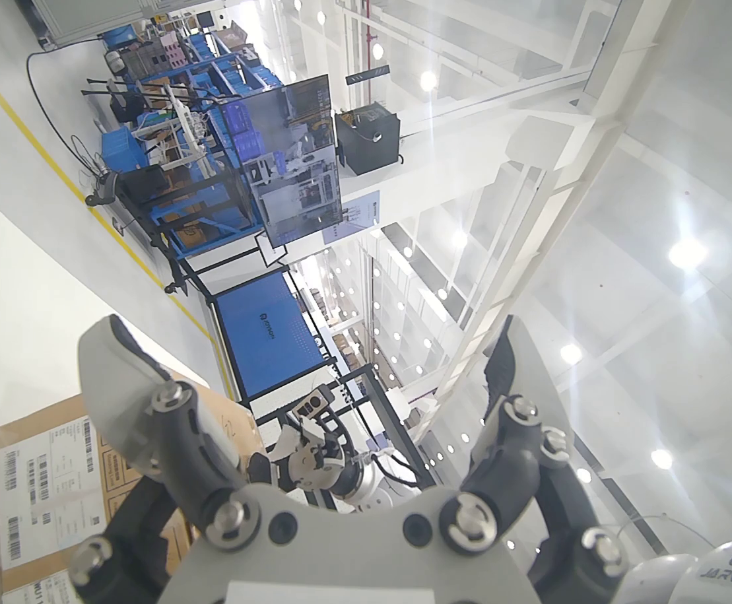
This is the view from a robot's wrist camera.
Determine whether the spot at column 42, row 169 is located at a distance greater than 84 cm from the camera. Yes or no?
yes

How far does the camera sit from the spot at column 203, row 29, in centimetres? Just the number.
428.0

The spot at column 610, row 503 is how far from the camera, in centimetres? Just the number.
437.0

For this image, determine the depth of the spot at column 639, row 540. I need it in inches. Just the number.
156.6

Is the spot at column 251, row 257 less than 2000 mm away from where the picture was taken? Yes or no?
no

